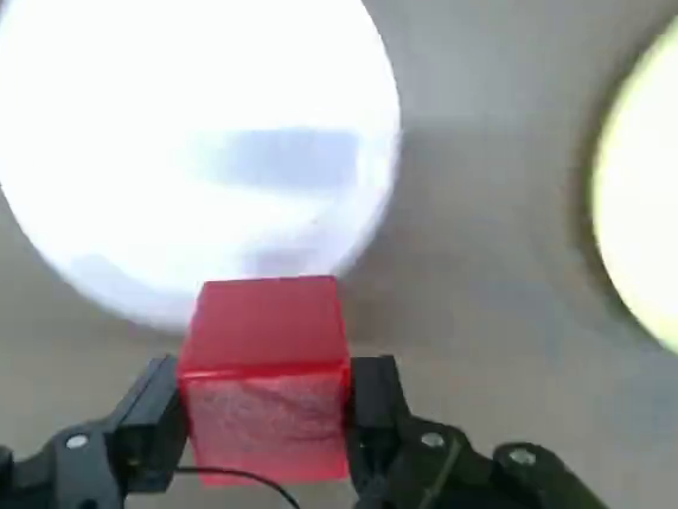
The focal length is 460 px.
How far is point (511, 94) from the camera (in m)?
0.211
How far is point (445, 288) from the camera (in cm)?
23.3
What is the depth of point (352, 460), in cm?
11.1
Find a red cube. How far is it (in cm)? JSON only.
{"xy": [266, 366], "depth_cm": 11.7}
